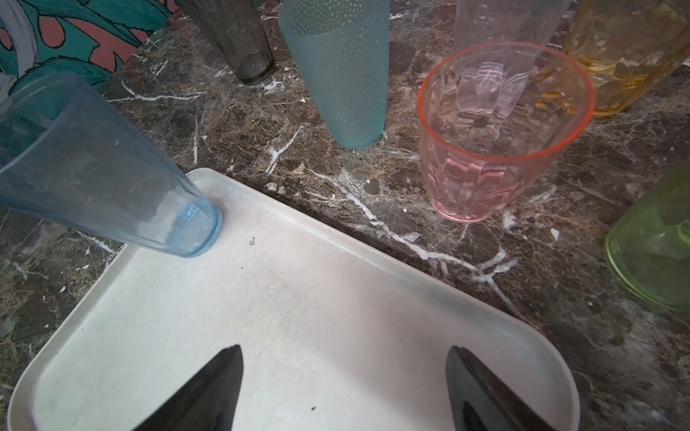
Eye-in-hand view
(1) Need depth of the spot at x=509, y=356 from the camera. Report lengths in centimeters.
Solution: 15 centimeters.
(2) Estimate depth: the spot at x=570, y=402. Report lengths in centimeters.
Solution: 13 centimeters.
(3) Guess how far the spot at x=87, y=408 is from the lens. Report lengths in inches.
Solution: 8 inches.
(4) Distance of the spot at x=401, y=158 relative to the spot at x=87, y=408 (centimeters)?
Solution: 35 centimeters.
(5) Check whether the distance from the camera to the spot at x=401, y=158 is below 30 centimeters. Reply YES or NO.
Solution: YES.
